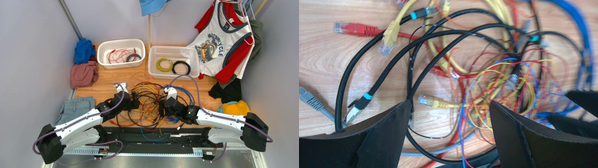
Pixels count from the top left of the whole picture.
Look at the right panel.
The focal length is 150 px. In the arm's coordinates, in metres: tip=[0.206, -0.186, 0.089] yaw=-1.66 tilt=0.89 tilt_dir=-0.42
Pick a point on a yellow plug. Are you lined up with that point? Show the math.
Yellow plug: at (434, 102)
Where the gripper would land if lowered straight down: (430, 95)
Error right in the picture ≈ 0.004 m
Error up in the picture ≈ -0.008 m
Picture right, in the arm's axes = (cos(yaw), sin(yaw)) = (cos(-1.66), sin(-1.66)) = (-0.089, -0.996)
Picture up, in the arm's axes = (-sin(yaw), cos(yaw)) = (0.996, -0.089)
Move = error right * picture right + error up * picture up = 0.004 * (-0.089, -0.996) + (-0.008) * (0.996, -0.089) = (-0.008, -0.003) m
Target = tip + move = (0.206, -0.186) + (-0.008, -0.003) = (0.198, -0.189) m
Length of the move = sqrt((-0.008)^2 + (-0.003)^2) = 0.009 m
Lined up (within 0.02 m)? 0.009 < 0.02, so yes
